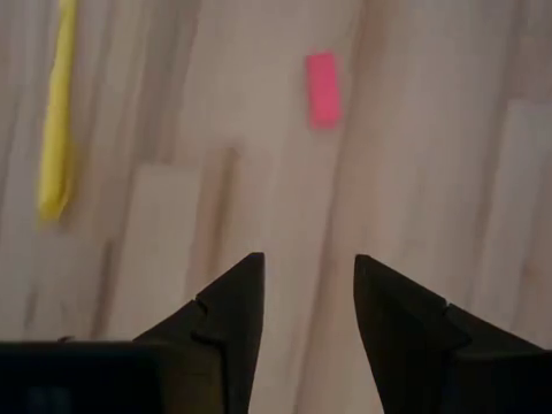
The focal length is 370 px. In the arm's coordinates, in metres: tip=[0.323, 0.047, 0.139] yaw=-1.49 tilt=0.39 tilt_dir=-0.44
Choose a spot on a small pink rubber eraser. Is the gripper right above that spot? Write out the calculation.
Small pink rubber eraser: pixel (323, 92)
Where the gripper would land: (252, 236)
Error right in the image ≈ 0.050 m
Error up in the image ≈ 0.101 m
Image right, in the arm's axes = (cos(yaw), sin(yaw)) = (cos(-1.49), sin(-1.49)) = (0.081, -0.997)
Image up, in the arm's axes = (-sin(yaw), cos(yaw)) = (0.997, 0.081)
Move = error right × image right + error up × image up = 0.050 × (0.081, -0.997) + 0.101 × (0.997, 0.081) = (0.105, -0.042) m
Goal = tip + move = (0.323, 0.047) + (0.105, -0.042) = (0.428, 0.005) m
Length of the move = √(0.105² + (-0.042)²) = 0.113 m
Lined up (within 0.02 m)? 0.113 ≥ 0.02, so no
